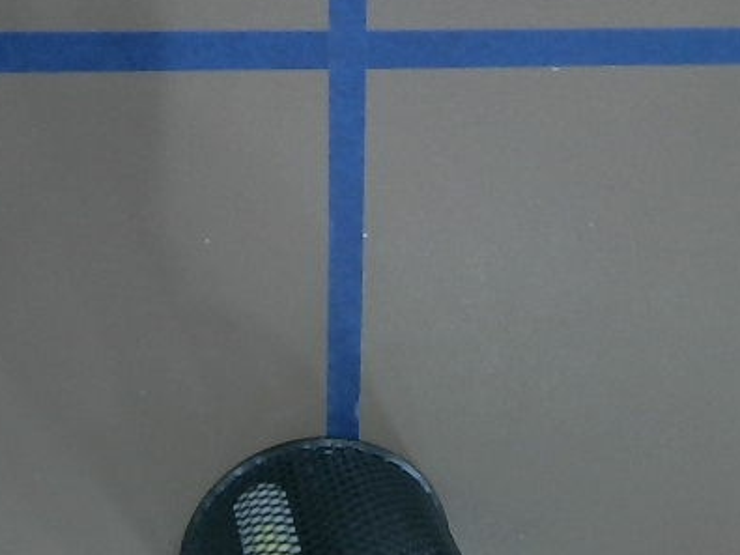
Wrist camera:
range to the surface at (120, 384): 23.8 cm
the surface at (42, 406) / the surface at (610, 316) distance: 16.7 cm
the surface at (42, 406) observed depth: 23.5 cm
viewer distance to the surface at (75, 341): 23.2 cm
